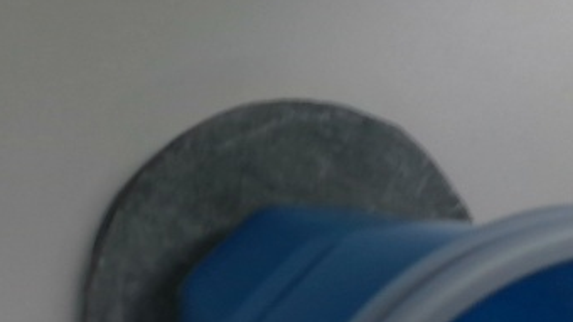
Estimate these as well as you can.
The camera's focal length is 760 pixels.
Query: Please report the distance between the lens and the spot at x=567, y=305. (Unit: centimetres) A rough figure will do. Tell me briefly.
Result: 19 centimeters or so.
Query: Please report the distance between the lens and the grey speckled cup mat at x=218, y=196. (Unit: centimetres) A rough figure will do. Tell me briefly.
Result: 16 centimeters or so.
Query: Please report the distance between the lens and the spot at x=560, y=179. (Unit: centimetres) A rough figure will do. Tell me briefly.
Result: 19 centimeters or so.
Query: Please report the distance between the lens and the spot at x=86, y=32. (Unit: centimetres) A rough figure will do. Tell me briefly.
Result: 16 centimeters or so.
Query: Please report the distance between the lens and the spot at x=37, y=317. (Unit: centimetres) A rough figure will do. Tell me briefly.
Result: 15 centimeters or so.
